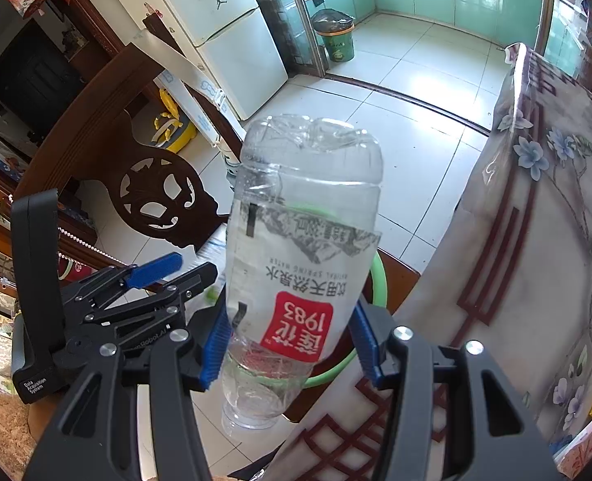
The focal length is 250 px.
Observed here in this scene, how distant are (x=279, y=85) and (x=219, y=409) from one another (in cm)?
190.4

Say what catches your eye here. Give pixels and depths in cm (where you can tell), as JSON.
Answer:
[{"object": "flowered cloth", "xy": [539, 251]}, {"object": "clear plastic bottle", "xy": [301, 251]}, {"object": "fridge", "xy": [219, 26], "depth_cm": 90.9}]

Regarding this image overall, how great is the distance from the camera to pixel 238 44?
3.482ft

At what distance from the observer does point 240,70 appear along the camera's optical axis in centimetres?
119.3

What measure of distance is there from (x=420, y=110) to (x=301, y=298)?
1443 millimetres

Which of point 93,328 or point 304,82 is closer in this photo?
point 93,328

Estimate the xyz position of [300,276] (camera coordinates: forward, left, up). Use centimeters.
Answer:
(8.4, -0.1, -1.2)

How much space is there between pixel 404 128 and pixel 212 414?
1.652 meters

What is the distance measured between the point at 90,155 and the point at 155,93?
146.7 cm

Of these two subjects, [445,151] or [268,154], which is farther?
[445,151]

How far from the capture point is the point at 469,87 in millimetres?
1089

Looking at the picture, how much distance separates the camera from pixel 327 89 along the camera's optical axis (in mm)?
1376

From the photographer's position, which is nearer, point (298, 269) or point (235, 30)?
point (298, 269)

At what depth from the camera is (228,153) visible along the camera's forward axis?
52.2cm

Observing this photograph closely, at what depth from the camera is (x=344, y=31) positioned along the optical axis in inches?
48.11

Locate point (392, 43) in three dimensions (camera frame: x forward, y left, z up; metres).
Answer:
(1.423, -0.781, 1.531)

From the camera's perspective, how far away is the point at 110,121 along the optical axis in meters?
0.286

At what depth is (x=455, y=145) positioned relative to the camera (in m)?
1.003
